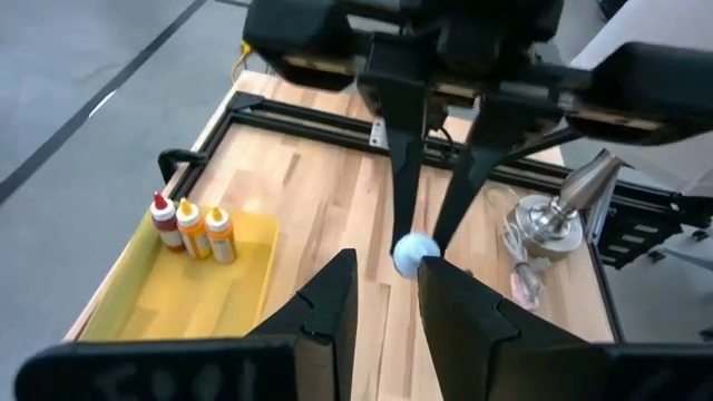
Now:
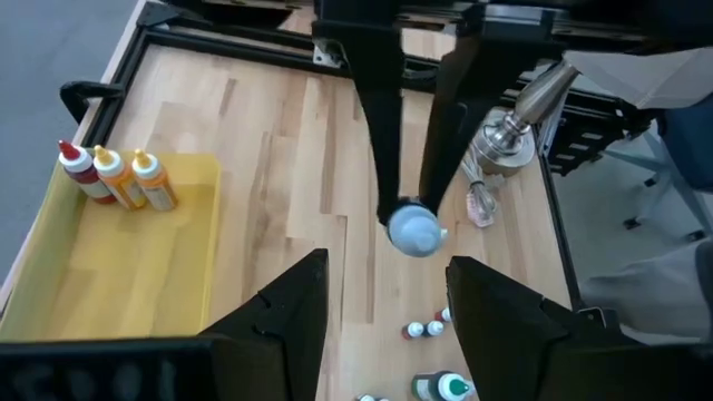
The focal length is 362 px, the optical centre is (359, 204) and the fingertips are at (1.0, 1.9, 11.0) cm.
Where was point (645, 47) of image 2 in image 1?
[661, 135]
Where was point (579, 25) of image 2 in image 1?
[584, 106]
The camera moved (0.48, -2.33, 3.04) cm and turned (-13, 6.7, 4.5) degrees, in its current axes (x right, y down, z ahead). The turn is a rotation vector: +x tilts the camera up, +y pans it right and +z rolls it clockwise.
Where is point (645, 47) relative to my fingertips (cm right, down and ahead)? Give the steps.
In image 1: (661, 135)
Lens distortion: small
With the camera's turn undone = (661, 135) rotated by (13, -6.7, -4.5) degrees = (605, 32)
Disparity in x = 605 - 645 = -40 px
Pixels from centre = 605 - 359 = 246 px
Depth = (focal length × move right - pixels from centre × move ahead) / disparity = (362 × 0.48 - 246 × 3.04) / (-40) = (173.76 - 747.84) / (-40) = -574.08 / (-40) = 14.4 cm
Right of the camera ≈ 11.6 cm
Down from the camera ≈ -6.3 cm
Offset = (right, down, depth) - fingertips = (11.6, -6.3, 14.4) - (1.0, 1.9, 11.0) = (10.6, -8.2, 3.4) cm
If I closed now, would that point be between the fingertips? no
